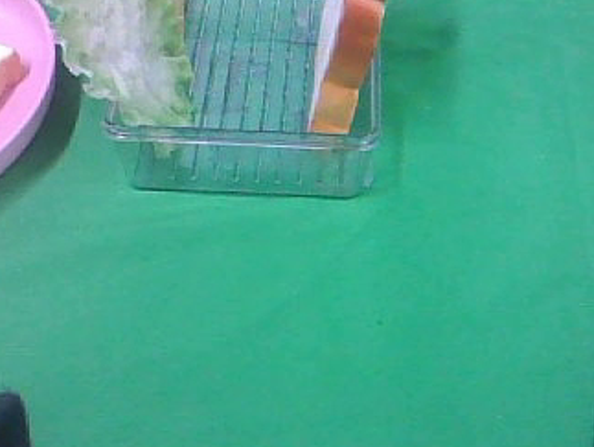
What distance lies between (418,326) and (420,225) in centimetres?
5.9

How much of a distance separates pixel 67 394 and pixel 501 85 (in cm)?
28.7

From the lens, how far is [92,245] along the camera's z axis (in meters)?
0.444

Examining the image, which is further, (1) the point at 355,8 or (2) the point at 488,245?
(2) the point at 488,245

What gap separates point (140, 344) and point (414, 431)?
125mm

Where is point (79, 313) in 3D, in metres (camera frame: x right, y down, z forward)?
(-0.099, 0.041, 0.420)

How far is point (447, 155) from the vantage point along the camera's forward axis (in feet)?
1.582

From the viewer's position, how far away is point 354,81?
44.7 cm

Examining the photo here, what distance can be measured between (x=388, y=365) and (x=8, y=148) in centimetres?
21.1

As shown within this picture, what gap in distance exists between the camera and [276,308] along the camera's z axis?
422 millimetres

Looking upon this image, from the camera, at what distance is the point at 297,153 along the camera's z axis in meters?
0.441

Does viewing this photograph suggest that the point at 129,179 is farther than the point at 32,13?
No

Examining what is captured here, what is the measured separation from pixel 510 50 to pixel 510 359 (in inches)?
8.21

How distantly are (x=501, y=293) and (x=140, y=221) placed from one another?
17.7cm

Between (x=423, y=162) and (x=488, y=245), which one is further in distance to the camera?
(x=423, y=162)

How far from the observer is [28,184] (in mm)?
468

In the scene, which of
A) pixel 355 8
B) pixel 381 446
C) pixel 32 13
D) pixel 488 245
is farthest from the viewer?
pixel 32 13

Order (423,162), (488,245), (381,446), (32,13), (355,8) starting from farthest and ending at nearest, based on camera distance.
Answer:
1. (32,13)
2. (423,162)
3. (488,245)
4. (355,8)
5. (381,446)

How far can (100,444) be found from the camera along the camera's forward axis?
14.98 inches

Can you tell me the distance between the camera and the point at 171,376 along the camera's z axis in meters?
0.400

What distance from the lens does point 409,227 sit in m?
0.451

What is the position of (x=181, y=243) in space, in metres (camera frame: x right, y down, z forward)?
(-0.056, 0.010, 0.445)

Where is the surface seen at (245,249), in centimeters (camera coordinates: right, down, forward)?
(-2.5, 1.2, 44.3)
